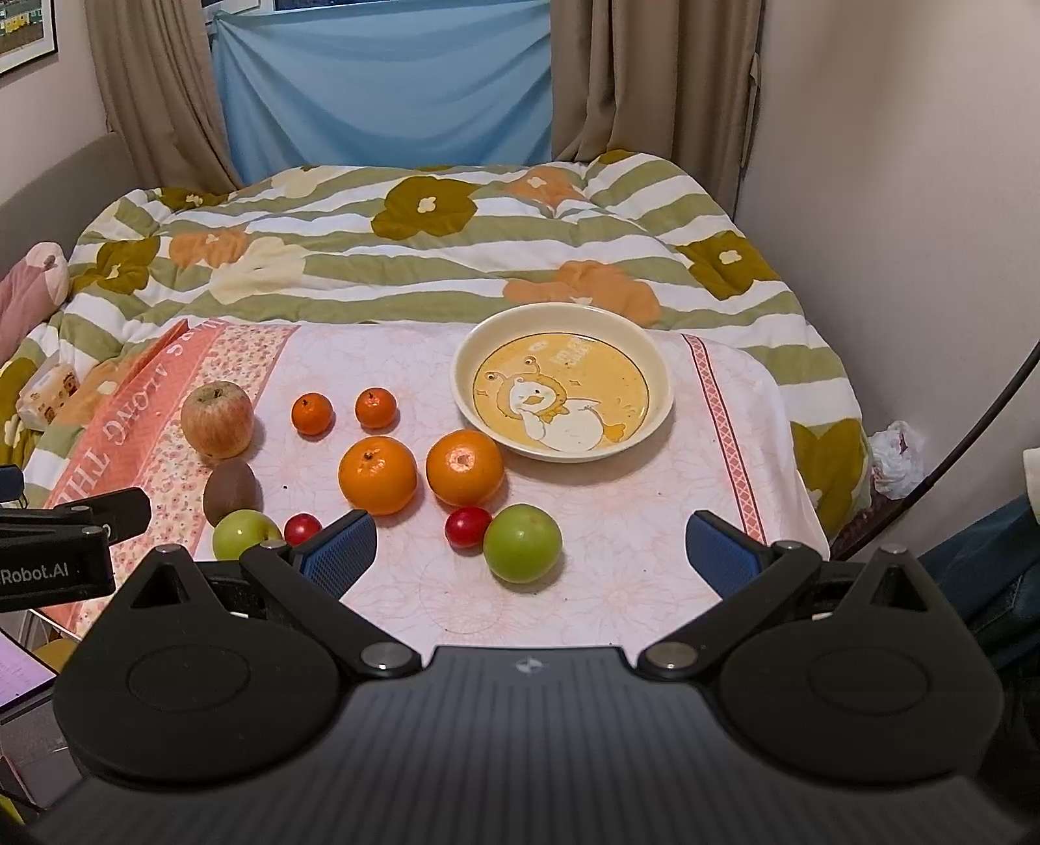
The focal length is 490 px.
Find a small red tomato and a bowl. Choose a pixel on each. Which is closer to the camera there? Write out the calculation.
Small red tomato: at (463, 529), depth ≈ 32.5 cm
Bowl: at (565, 383), depth ≈ 44.9 cm
Comparison: 32.5 < 44.9
Closer: small red tomato
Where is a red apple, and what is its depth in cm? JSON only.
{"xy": [218, 409], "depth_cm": 34.7}
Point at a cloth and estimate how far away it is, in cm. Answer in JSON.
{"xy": [655, 77], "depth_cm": 107.4}
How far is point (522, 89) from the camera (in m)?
1.318
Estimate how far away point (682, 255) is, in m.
0.960
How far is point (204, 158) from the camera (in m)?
1.203
